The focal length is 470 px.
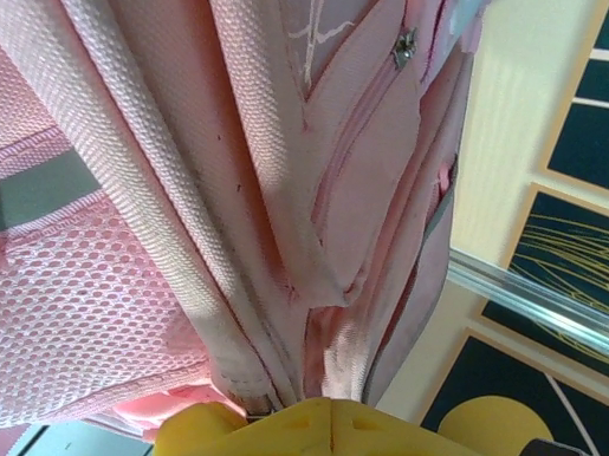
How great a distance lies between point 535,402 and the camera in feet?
2.311

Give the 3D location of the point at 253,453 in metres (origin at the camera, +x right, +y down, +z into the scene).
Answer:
(-0.008, 0.034, 0.069)

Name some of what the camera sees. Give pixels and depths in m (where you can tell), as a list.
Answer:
- aluminium frame post [569,311]: 0.745 m
- student bag [120,203]

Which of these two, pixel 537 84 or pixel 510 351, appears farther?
pixel 510 351

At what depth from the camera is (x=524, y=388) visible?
0.717m

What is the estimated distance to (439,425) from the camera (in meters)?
0.701

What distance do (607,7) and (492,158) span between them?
23.0 centimetres

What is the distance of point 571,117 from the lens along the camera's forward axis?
1.676 ft

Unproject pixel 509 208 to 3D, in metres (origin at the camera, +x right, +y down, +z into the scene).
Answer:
(0.298, -0.028, 0.672)

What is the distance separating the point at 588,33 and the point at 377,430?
1.625 feet

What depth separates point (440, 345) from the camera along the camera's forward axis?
769mm

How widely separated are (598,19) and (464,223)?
0.379 metres

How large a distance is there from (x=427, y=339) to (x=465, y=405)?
0.120 meters

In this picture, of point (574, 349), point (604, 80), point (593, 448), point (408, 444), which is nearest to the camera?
point (408, 444)

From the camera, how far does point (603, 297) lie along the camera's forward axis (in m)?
0.696

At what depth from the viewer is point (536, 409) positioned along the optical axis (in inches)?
27.51

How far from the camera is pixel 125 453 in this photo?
28.3 centimetres

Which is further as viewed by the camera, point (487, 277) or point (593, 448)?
point (487, 277)
